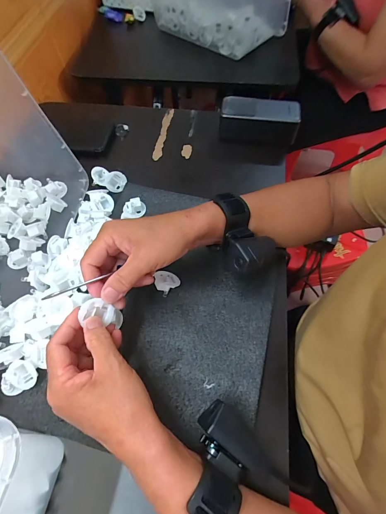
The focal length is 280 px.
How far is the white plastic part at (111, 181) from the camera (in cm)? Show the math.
Opposite edges: (90, 171), (125, 186)
Real span ≈ 5.9 cm
Apparent span = sqrt((125 - 90)^2 + (186 - 171)^2) = 38 px
Distance = focal length * real span / apparent span = 280 * 5.9 / 38 = 43.5 cm
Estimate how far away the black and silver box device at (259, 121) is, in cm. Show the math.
Opposite edges: (219, 117), (299, 125)
Real span ≈ 13.8 cm
Apparent span = sqrt((299 - 219)^2 + (125 - 117)^2) = 80 px
Distance = focal length * real span / apparent span = 280 * 13.8 / 80 = 48.3 cm
